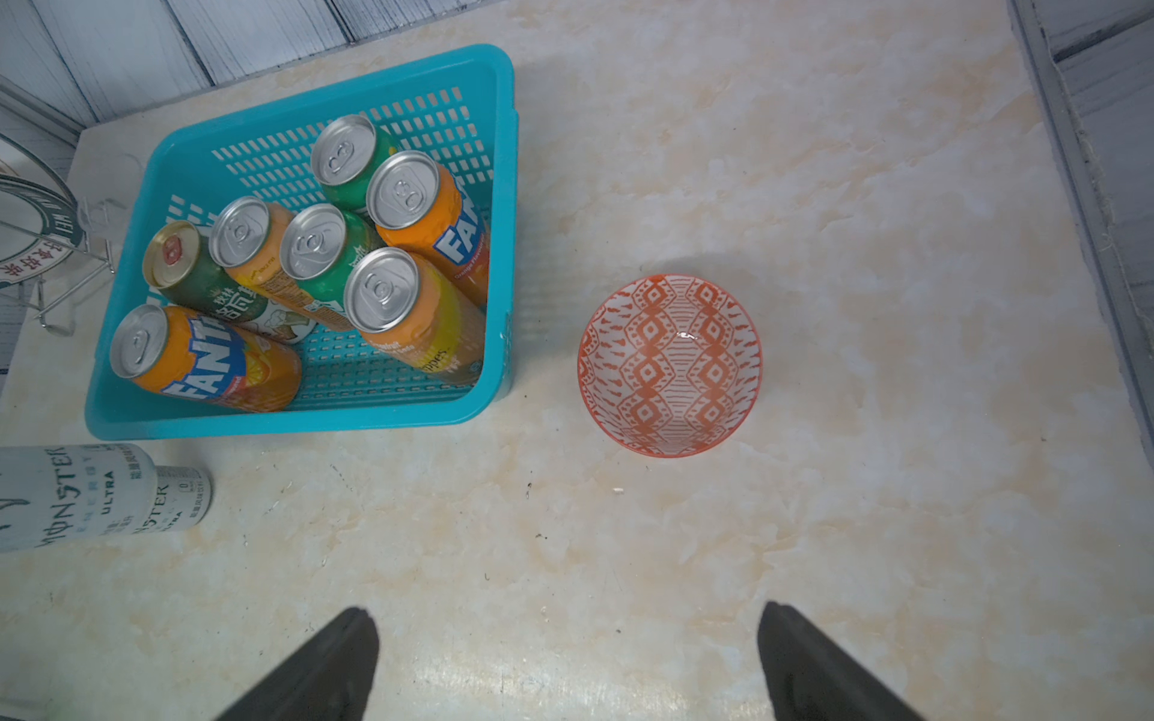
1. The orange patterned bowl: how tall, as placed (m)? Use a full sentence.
The orange patterned bowl rises 0.050 metres from the table.
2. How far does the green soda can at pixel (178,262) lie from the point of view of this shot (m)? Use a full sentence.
From the viewpoint of this photo, the green soda can at pixel (178,262) is 0.305 metres away.
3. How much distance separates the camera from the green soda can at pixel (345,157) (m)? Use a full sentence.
The green soda can at pixel (345,157) lies at roughly 0.282 metres from the camera.
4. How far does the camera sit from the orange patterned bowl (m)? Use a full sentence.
Looking through the camera, the orange patterned bowl is about 0.301 metres away.
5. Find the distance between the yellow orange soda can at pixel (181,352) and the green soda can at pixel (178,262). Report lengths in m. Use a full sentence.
The actual distance between the yellow orange soda can at pixel (181,352) and the green soda can at pixel (178,262) is close to 0.068 metres.
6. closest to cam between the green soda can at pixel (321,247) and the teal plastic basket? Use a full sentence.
Between the green soda can at pixel (321,247) and the teal plastic basket, the one that comes first in depth is the green soda can.
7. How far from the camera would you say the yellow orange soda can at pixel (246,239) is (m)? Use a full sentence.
The depth of the yellow orange soda can at pixel (246,239) is 0.294 metres.
